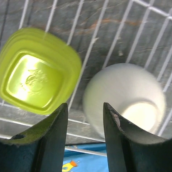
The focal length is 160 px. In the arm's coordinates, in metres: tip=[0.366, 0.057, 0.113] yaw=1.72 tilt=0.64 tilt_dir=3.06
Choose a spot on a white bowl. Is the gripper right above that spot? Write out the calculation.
White bowl: pixel (124, 95)
Spot straight below the gripper: (74, 81)
Offset right in the picture: about 0.050 m
Offset up in the picture: about -0.001 m
Picture right, in the arm's axes = (cos(yaw), sin(yaw)) = (cos(1.72), sin(1.72)) = (-0.149, 0.989)
Picture up, in the arm's axes = (-sin(yaw), cos(yaw)) = (-0.989, -0.149)
Move = offset right * picture right + offset up * picture up = 0.050 * (-0.149, 0.989) + (-0.001) * (-0.989, -0.149) = (-0.006, 0.050) m
New position = tip + move = (0.366, 0.057) + (-0.006, 0.050) = (0.360, 0.107) m
Distance to move = sqrt((-0.006)^2 + 0.050^2) = 0.050 m
Lined up (within 0.02 m)? 0.050 >= 0.02, so no
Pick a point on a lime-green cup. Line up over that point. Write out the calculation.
Lime-green cup: pixel (36, 70)
Spot straight below the gripper: (74, 81)
Offset right in the picture: about -0.046 m
Offset up in the picture: about 0.032 m
Picture right, in the arm's axes = (cos(yaw), sin(yaw)) = (cos(1.72), sin(1.72)) = (-0.149, 0.989)
Picture up, in the arm's axes = (-sin(yaw), cos(yaw)) = (-0.989, -0.149)
Move = offset right * picture right + offset up * picture up = -0.046 * (-0.149, 0.989) + 0.032 * (-0.989, -0.149) = (-0.025, -0.050) m
New position = tip + move = (0.366, 0.057) + (-0.025, -0.050) = (0.341, 0.007) m
Distance to move = sqrt((-0.025)^2 + (-0.050)^2) = 0.056 m
Lined up already (within 0.02 m)? 0.056 >= 0.02, so no
